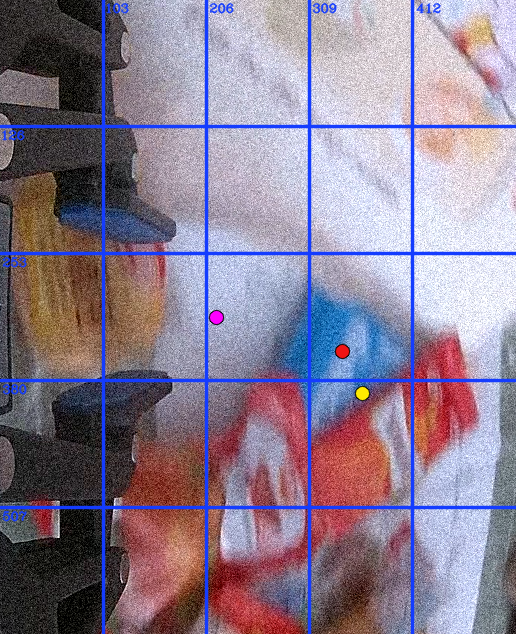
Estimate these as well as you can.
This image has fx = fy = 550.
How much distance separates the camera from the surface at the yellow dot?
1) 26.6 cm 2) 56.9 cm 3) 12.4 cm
1
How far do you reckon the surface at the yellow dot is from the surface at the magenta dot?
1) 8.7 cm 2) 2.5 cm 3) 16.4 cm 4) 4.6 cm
1
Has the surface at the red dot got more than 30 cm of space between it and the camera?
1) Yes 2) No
2
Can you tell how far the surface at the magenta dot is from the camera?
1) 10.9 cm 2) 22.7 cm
2
